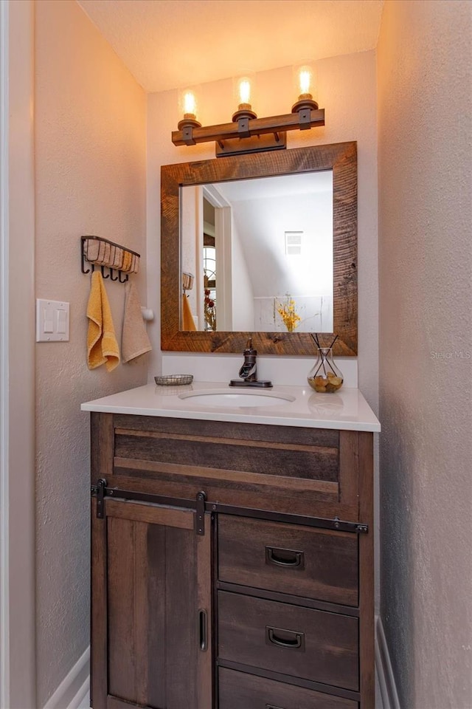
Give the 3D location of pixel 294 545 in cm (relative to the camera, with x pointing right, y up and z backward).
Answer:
(15, -49, -98)

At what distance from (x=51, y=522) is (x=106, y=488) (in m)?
0.21

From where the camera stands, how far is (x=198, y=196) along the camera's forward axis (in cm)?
166

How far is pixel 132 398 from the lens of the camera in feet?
4.09

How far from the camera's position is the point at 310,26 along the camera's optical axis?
1.35 metres

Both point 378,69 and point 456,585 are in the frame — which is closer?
point 456,585

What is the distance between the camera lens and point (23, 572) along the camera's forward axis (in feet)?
3.43

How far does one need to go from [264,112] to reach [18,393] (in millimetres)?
1427

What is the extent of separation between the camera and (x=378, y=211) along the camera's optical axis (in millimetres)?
1446

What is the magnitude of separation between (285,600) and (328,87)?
5.90 ft

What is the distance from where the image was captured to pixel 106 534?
3.72ft

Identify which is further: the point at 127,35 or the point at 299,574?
the point at 127,35

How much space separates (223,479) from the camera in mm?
1041

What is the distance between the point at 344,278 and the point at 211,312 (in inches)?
22.4

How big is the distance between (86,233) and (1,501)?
88 cm

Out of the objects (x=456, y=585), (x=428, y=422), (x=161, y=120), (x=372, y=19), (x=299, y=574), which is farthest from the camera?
(x=161, y=120)

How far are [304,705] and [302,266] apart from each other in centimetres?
138

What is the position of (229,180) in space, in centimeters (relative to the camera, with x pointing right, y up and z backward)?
(-3, 74, -161)

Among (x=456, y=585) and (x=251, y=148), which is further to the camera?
(x=251, y=148)

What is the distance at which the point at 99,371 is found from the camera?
55.1 inches

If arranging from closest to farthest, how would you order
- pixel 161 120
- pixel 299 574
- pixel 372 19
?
pixel 299 574
pixel 372 19
pixel 161 120

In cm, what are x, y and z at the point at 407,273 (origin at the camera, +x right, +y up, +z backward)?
(45, 21, -100)

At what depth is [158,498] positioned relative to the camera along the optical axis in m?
1.10
